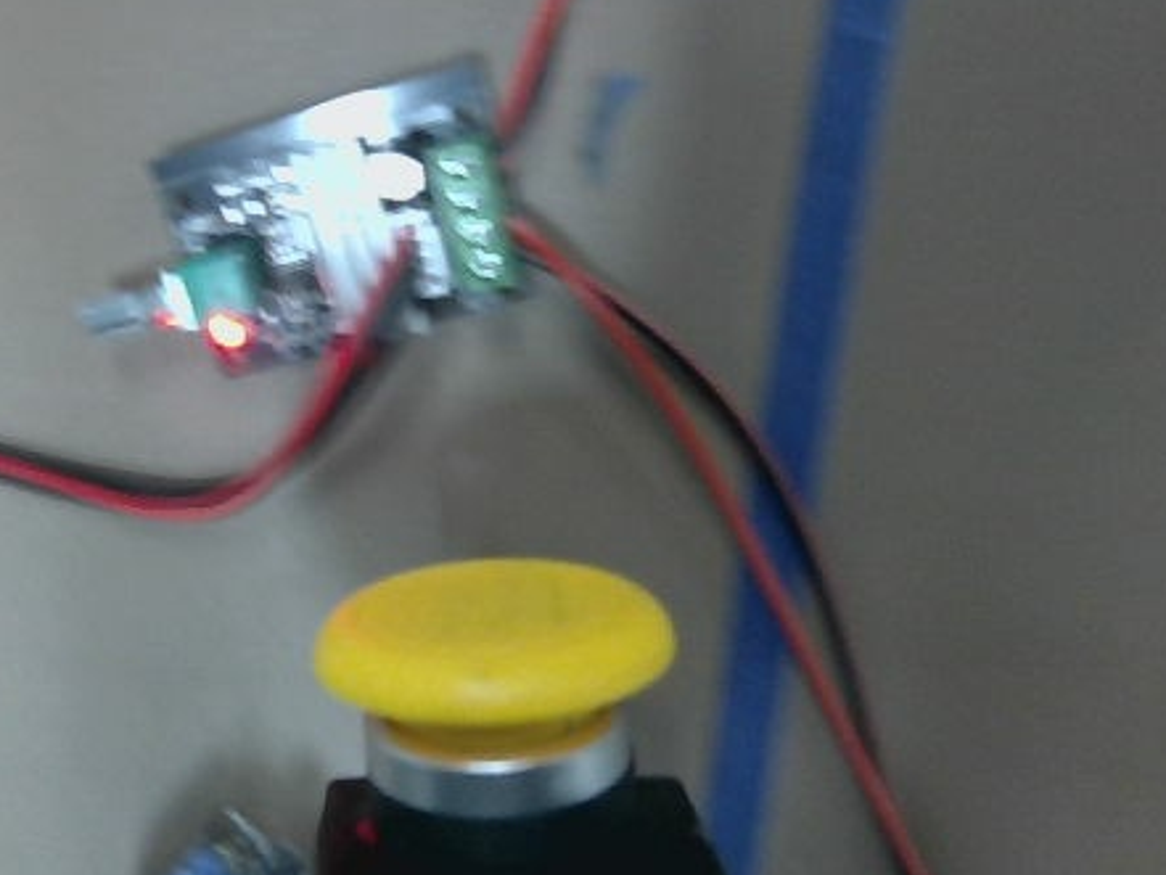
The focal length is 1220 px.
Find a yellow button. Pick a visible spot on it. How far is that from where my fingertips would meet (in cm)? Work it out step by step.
Where the fingertips would meet: pixel (501, 853), depth ≈ 16.0 cm
Yellow button: pixel (479, 641), depth ≈ 14.1 cm
Forward = object depth − fingertip depth = 14.1 − 16.0 = -1.9 cm
Right of the fingertips ≈ -0.4 cm
Down from the fingertips ≈ -3.2 cm
Distance = √(forward² + right² + down²) = √((-1.9)² + (-0.4)² + (-3.2)²) = 3.7 cm
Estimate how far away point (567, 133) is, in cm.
18.3
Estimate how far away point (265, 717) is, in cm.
20.9
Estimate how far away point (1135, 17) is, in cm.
17.1
